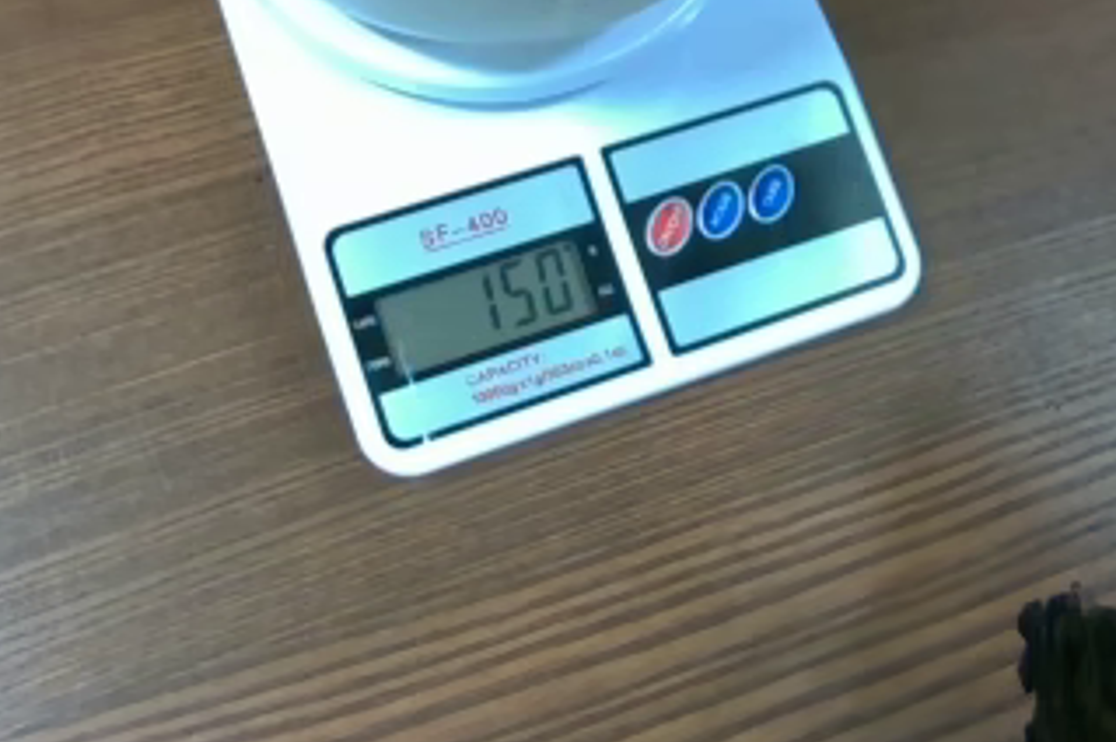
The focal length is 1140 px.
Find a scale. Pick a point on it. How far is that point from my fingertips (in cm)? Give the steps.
Where the fingertips would meet: pixel (519, 656), depth ≈ 9.5 cm
Scale: pixel (592, 215), depth ≈ 28.6 cm
Forward = object depth - fingertip depth = 28.6 - 9.5 = 19.1 cm
Right of the fingertips ≈ 1.7 cm
Down from the fingertips ≈ -4.4 cm
Distance = √(forward² + right² + down²) = √(19.1² + 1.7² + (-4.4)²) = 19.7 cm
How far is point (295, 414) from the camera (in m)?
0.285
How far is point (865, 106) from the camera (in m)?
0.326
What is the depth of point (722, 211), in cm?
29.1
